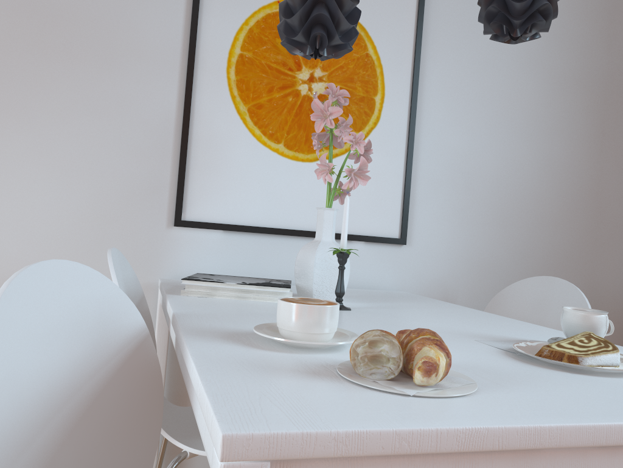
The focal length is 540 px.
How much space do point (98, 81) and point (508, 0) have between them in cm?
115

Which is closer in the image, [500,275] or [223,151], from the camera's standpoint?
[223,151]

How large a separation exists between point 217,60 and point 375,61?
548 mm

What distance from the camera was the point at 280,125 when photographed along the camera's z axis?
1769mm

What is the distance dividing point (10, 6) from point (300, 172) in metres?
0.98

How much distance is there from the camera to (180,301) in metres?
1.17

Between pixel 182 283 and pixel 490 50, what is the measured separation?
146 cm

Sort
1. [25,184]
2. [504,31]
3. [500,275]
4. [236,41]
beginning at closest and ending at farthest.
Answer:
[504,31] < [25,184] < [236,41] < [500,275]

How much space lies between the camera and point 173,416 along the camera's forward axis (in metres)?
1.36

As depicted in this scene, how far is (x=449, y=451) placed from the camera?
485mm

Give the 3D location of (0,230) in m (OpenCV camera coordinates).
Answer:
(-0.85, 0.01, 1.55)

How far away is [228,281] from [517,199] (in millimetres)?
1278

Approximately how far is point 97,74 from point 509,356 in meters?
1.38

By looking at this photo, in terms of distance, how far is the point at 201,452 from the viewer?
3.85 feet

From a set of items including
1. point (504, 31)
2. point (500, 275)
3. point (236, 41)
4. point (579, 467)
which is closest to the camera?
point (579, 467)

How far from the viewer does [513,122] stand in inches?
80.1

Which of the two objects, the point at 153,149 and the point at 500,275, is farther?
the point at 500,275

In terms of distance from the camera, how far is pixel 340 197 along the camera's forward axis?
1.43 m

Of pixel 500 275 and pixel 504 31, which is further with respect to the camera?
pixel 500 275

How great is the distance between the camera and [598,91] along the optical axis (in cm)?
215

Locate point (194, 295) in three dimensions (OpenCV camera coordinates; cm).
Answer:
(-24, 16, 127)

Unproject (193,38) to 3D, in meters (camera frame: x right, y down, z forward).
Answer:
(-0.32, -0.59, 1.68)

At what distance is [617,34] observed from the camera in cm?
217
